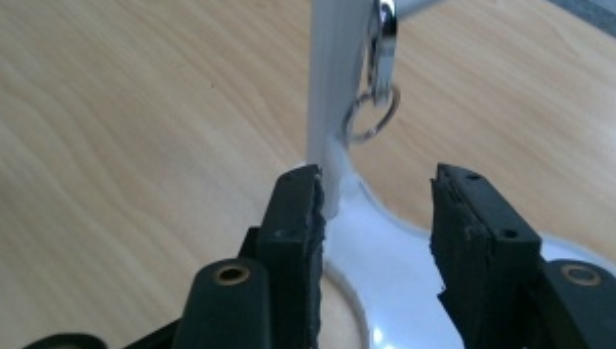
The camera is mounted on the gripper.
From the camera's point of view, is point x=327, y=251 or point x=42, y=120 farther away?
point x=42, y=120
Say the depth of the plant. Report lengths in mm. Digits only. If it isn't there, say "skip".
skip
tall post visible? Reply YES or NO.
YES.
